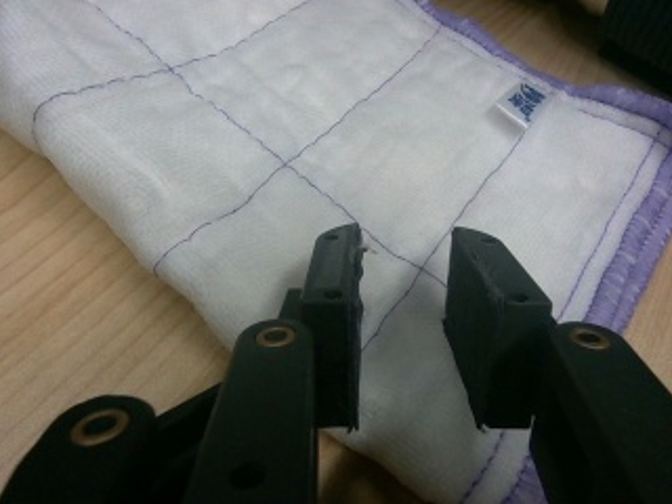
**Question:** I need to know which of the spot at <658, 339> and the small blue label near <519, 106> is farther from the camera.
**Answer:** It would be the small blue label near <519, 106>.

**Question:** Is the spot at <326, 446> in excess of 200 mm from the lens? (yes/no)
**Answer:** no

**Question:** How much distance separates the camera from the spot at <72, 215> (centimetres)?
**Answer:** The depth is 11.9 cm.

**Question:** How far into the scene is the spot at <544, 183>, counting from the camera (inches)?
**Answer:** 5.4 in or so.

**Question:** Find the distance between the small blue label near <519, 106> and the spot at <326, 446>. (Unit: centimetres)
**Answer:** I'd say 12.6 cm.

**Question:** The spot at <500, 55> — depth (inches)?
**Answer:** The depth is 6.4 in.

